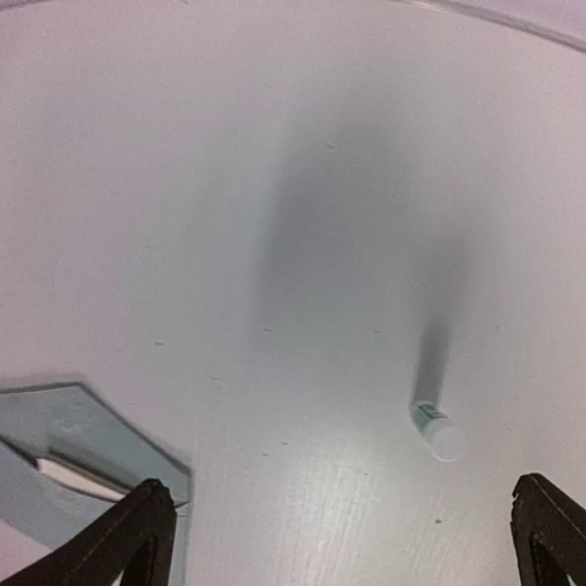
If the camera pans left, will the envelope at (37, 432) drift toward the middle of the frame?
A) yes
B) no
A)
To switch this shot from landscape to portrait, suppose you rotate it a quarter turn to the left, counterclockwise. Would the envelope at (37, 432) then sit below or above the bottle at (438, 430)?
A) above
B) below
B)
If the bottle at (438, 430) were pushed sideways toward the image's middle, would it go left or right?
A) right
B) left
B)
